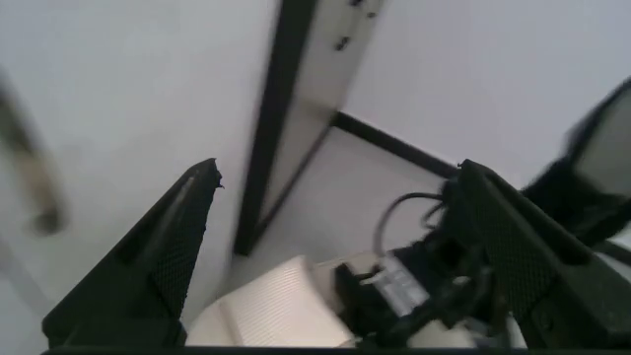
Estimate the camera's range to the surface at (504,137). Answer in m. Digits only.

1.125

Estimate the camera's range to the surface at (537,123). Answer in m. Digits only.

1.057

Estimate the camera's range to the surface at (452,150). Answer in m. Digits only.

1.141

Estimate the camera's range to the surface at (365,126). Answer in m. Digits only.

1.110

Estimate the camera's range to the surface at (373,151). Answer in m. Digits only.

1.180

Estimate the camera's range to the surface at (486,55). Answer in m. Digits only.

0.932

